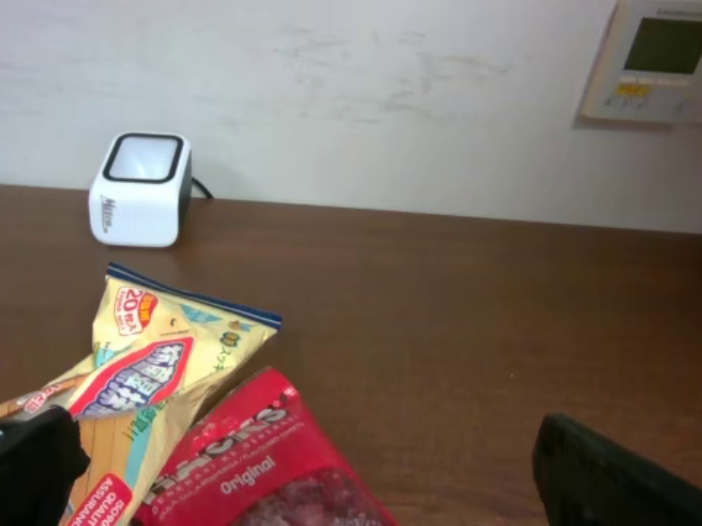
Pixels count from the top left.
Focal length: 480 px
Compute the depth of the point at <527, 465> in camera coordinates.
306 millimeters.
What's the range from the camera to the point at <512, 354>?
403 millimeters.
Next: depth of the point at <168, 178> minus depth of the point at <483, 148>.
-140 millimeters.
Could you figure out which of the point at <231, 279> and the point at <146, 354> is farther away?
The point at <231, 279>.
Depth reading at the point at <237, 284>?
441 millimeters.
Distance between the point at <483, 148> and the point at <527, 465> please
413 millimeters.
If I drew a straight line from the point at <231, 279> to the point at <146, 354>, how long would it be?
167 millimeters.
